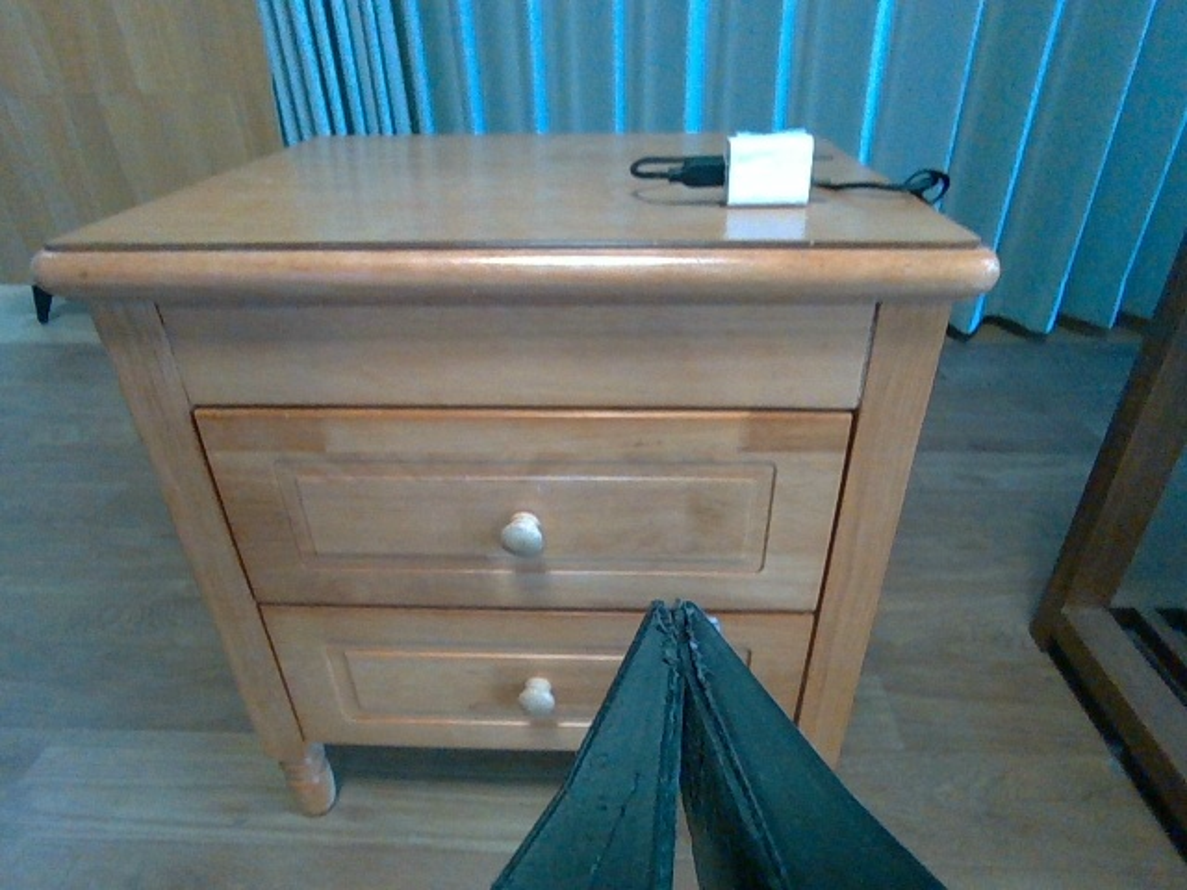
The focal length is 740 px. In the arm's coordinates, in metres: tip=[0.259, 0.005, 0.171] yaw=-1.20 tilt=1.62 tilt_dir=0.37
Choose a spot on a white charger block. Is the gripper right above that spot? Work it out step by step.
White charger block: at (768, 165)
Spot straight below the gripper: below the image
Error right in the image ≈ 0.090 m
Error up in the image ≈ 0.364 m
Image right, in the arm's axes = (cos(yaw), sin(yaw)) = (cos(-1.20), sin(-1.20)) = (0.362, -0.932)
Image up, in the arm's axes = (-sin(yaw), cos(yaw)) = (0.932, 0.362)
Move = error right · image right + error up · image up = 0.090 · (0.362, -0.932) + 0.364 · (0.932, 0.362) = (0.372, 0.048) m
Target = tip + move = (0.259, 0.005) + (0.372, 0.048) = (0.631, 0.053) m
Distance to move = √(0.372² + 0.048²) = 0.375 m
Lined up (within 0.02 m)? 0.375 ≥ 0.02, so no
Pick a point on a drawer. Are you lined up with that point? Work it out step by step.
Drawer: at (525, 510)
Spot straight below the gripper: below the image
Error right in the image ≈ -0.054 m
Error up in the image ≈ 0.296 m
Image right, in the arm's axes = (cos(yaw), sin(yaw)) = (cos(-1.20), sin(-1.20)) = (0.362, -0.932)
Image up, in the arm's axes = (-sin(yaw), cos(yaw)) = (0.932, 0.362)
Move = error right · image right + error up · image up = -0.054 · (0.362, -0.932) + 0.296 · (0.932, 0.362) = (0.256, 0.157) m
Target = tip + move = (0.259, 0.005) + (0.256, 0.157) = (0.515, 0.162) m
Distance to move = √(0.256² + 0.157²) = 0.300 m
Lined up (within 0.02 m)? 0.300 ≥ 0.02, so no
